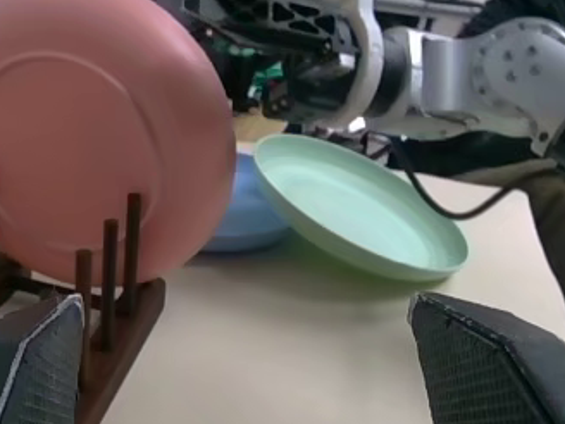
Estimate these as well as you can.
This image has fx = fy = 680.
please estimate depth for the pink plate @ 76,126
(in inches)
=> 14.3 inches.
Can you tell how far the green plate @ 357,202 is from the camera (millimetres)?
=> 646 millimetres.
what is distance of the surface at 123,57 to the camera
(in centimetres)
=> 34.9 centimetres.
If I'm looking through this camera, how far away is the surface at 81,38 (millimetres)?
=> 346 millimetres.
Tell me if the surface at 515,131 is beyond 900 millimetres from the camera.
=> No.
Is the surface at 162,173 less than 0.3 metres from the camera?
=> No.
